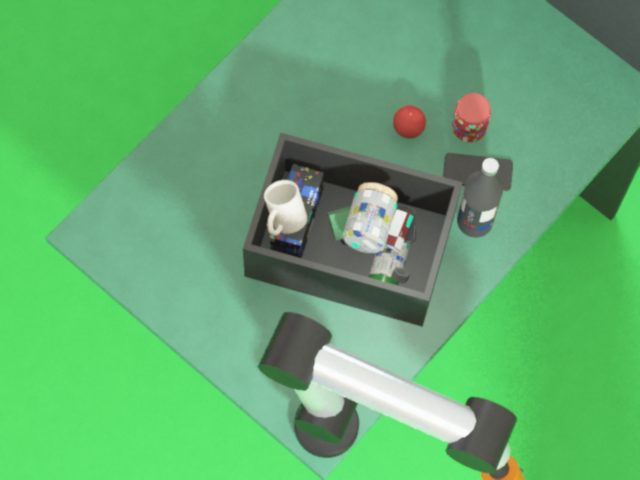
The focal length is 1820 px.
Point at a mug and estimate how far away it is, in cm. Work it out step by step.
Position in the image: (284, 208)
Endpoints: (280, 181), (289, 232)
Span in the image = sqrt((289 - 280)**2 + (232 - 181)**2) = 52 px
Physical span ~ 10.2 cm
Distance = focal length * physical span / span in the image = 1820 * 10.2 / 52 = 357.0 cm
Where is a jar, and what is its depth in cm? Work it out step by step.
Position in the image: (471, 117)
Endpoints: (454, 113), (488, 121)
Span in the image = sqrt((488 - 454)**2 + (121 - 113)**2) = 35 px
Physical span ~ 7.2 cm
Distance = focal length * physical span / span in the image = 1820 * 7.2 / 35 = 374.4 cm
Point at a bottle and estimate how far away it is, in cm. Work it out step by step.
Position in the image: (480, 200)
Endpoints: (463, 192), (499, 202)
Span in the image = sqrt((499 - 463)**2 + (202 - 192)**2) = 37 px
Physical span ~ 7.5 cm
Distance = focal length * physical span / span in the image = 1820 * 7.5 / 37 = 368.9 cm
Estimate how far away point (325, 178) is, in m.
3.79
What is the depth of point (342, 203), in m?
3.80
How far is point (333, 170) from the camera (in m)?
3.74
